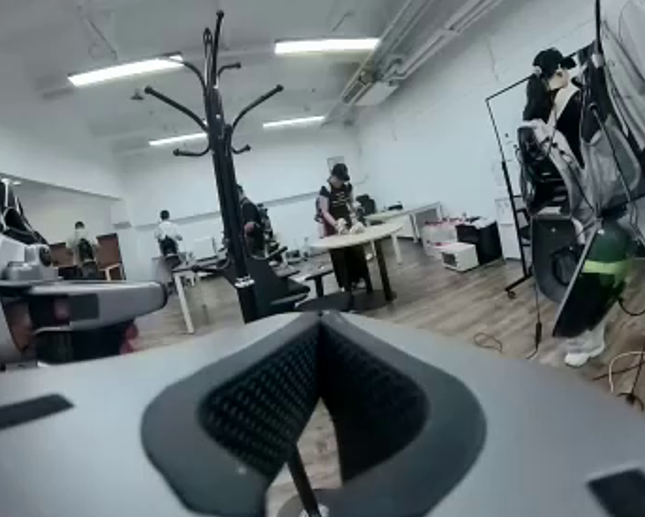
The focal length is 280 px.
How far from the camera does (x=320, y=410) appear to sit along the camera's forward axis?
164.4cm

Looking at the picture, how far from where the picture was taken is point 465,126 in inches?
130.63

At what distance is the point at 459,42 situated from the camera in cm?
281.9

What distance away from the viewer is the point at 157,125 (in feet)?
15.115

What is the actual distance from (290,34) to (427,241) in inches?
145.03

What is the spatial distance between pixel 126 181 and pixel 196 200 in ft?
5.116

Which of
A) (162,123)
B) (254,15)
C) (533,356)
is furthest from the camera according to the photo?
(162,123)

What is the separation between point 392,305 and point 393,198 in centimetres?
324.4

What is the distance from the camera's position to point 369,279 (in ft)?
11.190

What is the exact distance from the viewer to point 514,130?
6.286 feet

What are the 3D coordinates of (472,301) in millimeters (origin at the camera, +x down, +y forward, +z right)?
(431, 2450, 1319)

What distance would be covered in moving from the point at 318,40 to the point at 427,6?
169.4 cm

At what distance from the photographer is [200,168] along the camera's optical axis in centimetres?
530.1

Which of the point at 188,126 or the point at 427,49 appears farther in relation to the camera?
the point at 188,126

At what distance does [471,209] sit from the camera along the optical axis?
371.4 cm

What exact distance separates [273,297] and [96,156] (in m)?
4.822

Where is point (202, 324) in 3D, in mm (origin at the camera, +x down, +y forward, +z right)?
(844, 3452, -1444)

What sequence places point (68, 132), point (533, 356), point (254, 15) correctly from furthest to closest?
point (68, 132) → point (254, 15) → point (533, 356)

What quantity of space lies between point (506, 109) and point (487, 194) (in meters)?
1.625

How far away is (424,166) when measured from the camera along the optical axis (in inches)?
174.87

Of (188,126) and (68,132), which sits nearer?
(68,132)

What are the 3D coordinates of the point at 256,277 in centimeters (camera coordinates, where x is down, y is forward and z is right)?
(14.6, 210.5, -47.5)
